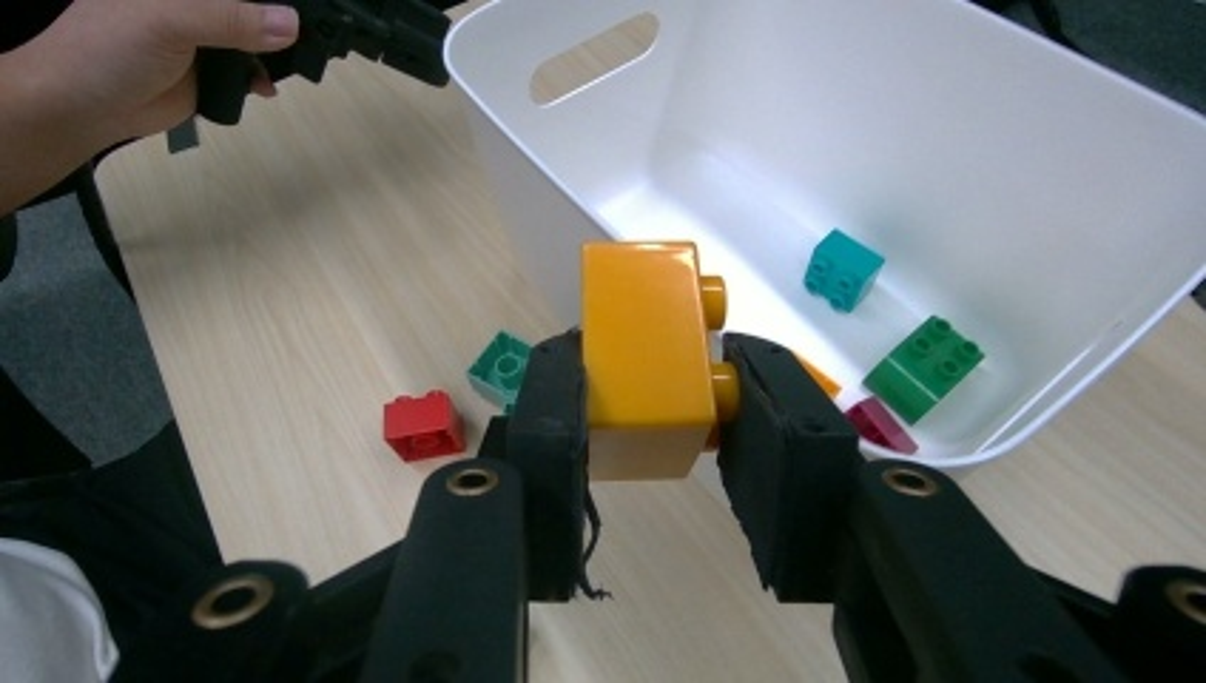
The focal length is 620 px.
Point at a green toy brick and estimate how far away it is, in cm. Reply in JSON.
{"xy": [937, 357], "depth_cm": 30.1}
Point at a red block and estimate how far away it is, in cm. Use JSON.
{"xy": [425, 433], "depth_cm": 29.7}
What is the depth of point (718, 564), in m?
0.280
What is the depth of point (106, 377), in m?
1.109
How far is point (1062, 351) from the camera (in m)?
0.268
